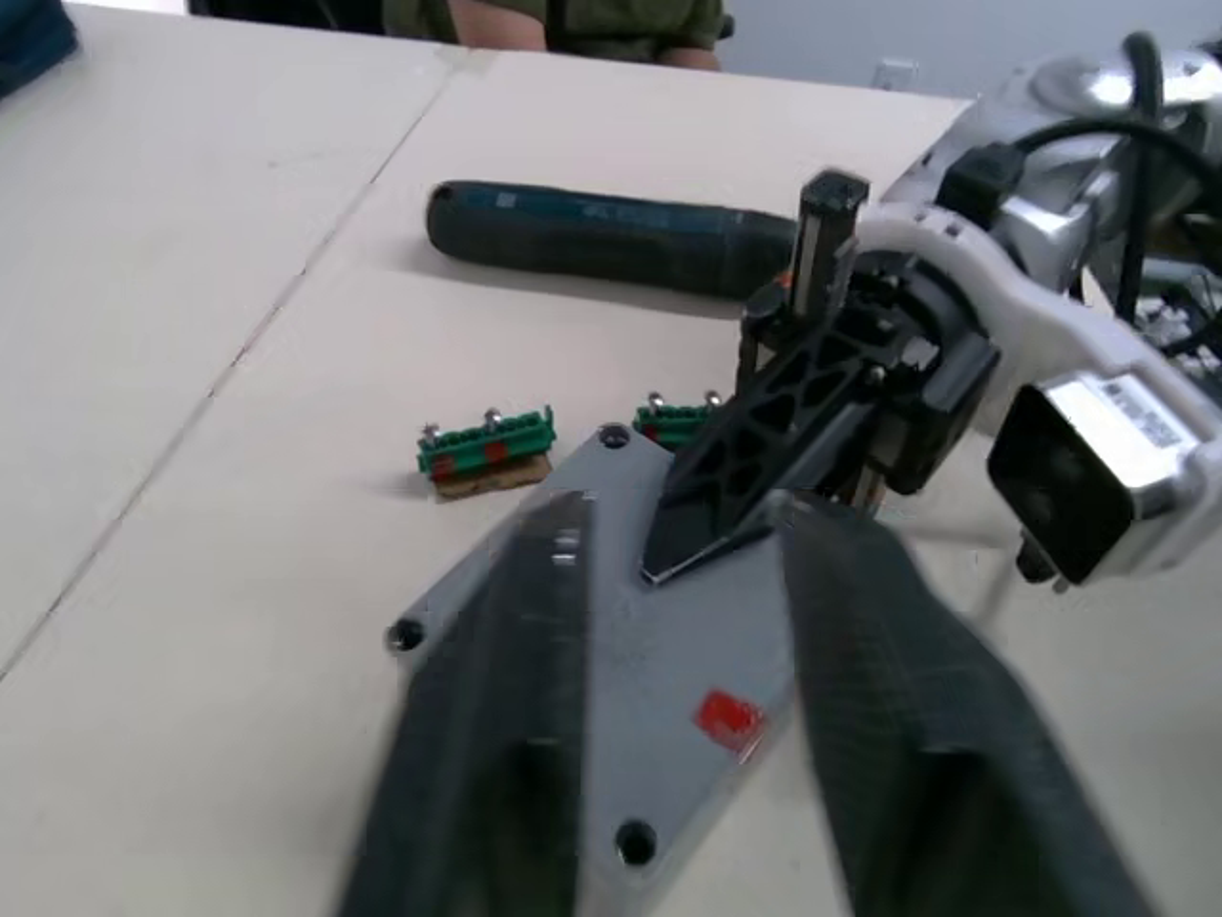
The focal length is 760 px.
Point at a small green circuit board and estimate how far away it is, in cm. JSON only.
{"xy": [472, 449], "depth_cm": 26.3}
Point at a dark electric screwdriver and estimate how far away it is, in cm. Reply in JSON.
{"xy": [524, 228], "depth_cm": 34.7}
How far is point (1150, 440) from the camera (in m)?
0.155
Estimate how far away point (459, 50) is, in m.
0.570
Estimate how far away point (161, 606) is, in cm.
22.6
